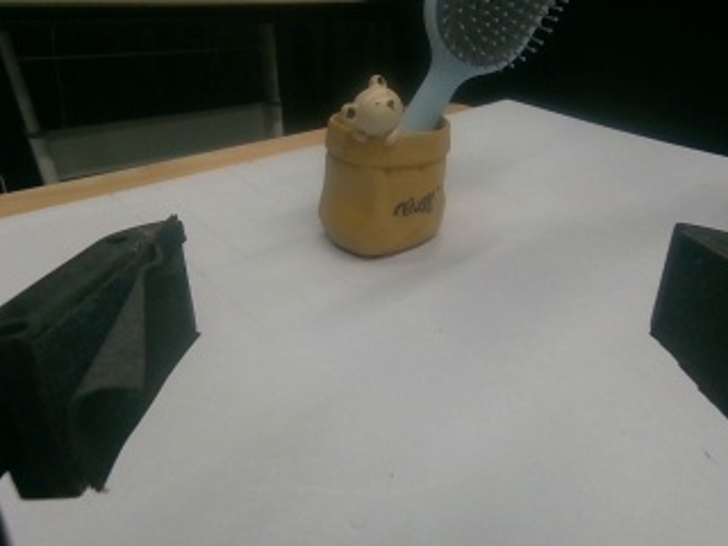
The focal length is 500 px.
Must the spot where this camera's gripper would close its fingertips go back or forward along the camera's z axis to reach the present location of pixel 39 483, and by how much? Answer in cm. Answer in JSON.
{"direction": "back", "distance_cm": 4.3}

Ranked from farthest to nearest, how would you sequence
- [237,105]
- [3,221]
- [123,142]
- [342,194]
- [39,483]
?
[237,105]
[123,142]
[3,221]
[342,194]
[39,483]

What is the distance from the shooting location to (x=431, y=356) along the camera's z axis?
0.777ft

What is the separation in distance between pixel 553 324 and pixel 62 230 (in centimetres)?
31.6

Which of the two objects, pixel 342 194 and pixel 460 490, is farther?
pixel 342 194

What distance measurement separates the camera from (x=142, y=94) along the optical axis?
1.695m

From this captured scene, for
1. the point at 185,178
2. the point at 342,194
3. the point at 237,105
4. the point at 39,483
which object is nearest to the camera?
the point at 39,483

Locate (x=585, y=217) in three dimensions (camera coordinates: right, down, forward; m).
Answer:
(0.172, -0.043, 0.371)

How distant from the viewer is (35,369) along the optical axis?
0.059m

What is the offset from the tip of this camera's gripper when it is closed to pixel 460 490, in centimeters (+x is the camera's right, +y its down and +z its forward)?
(2.3, 8.3, 6.9)

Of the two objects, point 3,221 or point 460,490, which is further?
point 3,221

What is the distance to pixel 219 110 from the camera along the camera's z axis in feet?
5.893

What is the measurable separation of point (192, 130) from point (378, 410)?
172.7cm

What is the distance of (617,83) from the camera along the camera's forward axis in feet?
2.306

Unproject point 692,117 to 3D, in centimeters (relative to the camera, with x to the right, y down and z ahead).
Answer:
(44.0, -20.9, 62.7)

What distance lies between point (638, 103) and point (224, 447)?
73.6 cm

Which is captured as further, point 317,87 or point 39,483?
point 317,87

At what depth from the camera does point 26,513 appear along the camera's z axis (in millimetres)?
170

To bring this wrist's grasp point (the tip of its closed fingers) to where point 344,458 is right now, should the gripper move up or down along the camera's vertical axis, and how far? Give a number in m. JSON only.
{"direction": "down", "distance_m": 0.075}

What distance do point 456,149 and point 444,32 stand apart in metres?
0.239

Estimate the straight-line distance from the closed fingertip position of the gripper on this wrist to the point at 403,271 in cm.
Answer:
19.6

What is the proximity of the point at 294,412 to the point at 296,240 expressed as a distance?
151 mm

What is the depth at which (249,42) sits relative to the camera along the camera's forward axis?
5.958 feet

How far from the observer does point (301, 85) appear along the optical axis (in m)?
1.962

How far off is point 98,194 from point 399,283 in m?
0.279

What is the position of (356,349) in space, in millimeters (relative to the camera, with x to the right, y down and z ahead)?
(-3, 37, 241)

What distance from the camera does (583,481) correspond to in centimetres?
17.8
